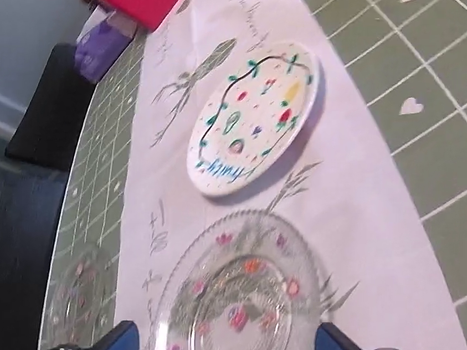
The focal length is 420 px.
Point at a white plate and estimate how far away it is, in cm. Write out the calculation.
Location: (255, 118)
Endpoints: (195, 187), (307, 51)
Span in the image = √((307 − 195)² + (187 − 51)²) = 176 px
True span ≈ 14.2 cm
Depth = focal length × true span / span in the image = 420 × 14.2 / 176 = 33.9 cm
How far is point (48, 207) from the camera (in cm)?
69.3
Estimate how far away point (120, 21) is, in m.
0.778
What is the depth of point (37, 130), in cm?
79.2
